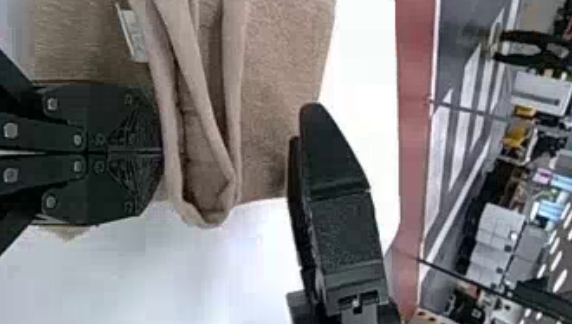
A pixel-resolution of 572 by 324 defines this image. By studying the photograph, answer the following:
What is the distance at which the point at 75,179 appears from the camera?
0.151m

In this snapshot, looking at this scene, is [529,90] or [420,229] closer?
[420,229]

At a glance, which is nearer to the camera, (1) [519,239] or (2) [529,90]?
(2) [529,90]

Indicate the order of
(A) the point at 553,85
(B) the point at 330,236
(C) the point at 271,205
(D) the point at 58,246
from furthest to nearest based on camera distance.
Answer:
(A) the point at 553,85 > (C) the point at 271,205 > (D) the point at 58,246 > (B) the point at 330,236

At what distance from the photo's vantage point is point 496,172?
8221mm

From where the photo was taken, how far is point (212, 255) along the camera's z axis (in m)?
0.354

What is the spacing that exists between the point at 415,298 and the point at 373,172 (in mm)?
5877

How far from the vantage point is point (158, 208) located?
0.934ft

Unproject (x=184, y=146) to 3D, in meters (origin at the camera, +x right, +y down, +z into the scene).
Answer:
(-0.065, -0.010, 0.242)

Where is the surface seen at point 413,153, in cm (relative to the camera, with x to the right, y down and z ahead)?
(123.3, -8.4, 361.7)

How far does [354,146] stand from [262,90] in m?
0.270

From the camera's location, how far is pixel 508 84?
642.6 centimetres

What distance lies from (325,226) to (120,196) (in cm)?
10.1

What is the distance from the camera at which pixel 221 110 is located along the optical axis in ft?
0.843

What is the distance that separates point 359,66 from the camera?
0.464 metres

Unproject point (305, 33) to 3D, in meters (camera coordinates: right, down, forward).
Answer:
(0.015, -0.100, 0.289)

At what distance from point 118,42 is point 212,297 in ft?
0.847

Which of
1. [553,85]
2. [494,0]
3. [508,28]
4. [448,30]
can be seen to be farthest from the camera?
[553,85]

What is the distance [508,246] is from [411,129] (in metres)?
5.768

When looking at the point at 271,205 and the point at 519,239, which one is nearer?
the point at 271,205

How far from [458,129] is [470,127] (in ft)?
2.430

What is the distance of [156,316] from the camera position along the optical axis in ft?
1.050

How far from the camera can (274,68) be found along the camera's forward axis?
0.918ft
